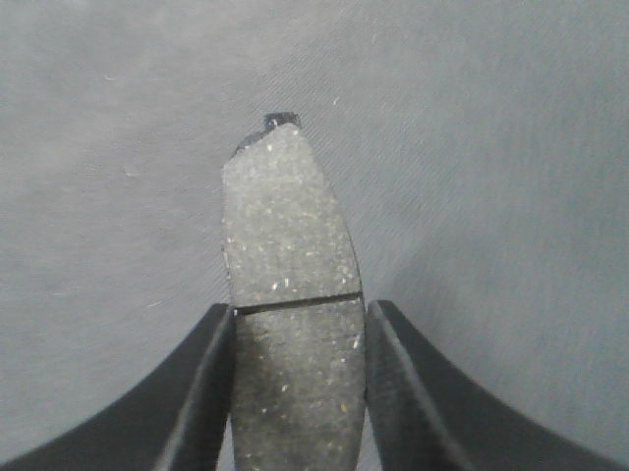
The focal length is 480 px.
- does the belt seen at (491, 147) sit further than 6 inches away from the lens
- yes
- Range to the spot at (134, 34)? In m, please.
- 0.384 metres
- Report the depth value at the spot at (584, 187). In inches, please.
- 10.3 inches
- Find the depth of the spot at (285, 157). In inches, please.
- 6.1 inches
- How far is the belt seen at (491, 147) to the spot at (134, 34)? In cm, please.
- 28.2 centimetres
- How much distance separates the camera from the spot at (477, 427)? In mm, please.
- 68 millimetres
